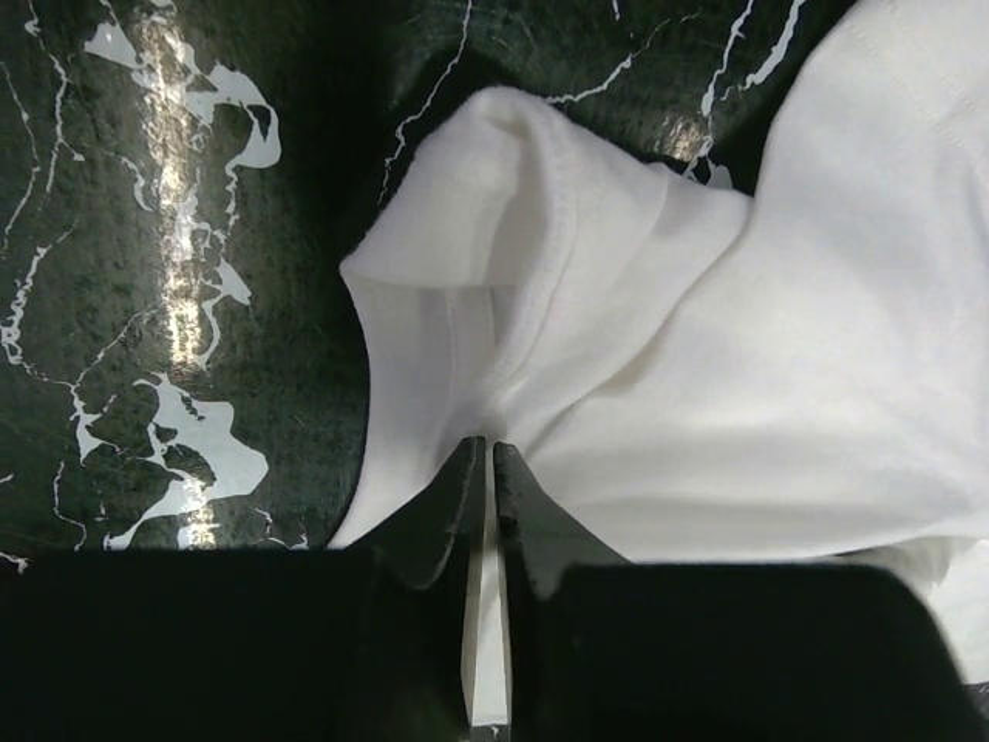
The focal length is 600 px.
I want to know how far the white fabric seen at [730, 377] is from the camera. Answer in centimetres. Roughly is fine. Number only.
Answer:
15
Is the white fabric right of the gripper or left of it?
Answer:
right
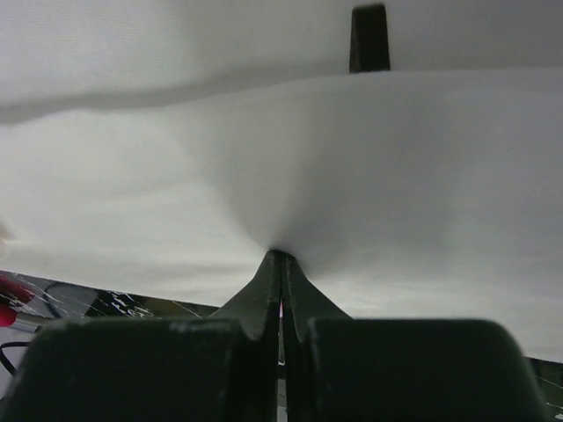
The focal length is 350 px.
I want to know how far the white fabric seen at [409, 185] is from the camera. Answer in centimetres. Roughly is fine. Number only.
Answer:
10
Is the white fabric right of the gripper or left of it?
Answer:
right
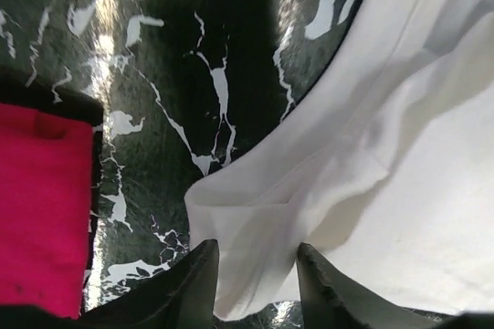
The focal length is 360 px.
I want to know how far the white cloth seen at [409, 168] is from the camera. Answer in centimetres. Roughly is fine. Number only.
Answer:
14
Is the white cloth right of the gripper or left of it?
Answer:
right
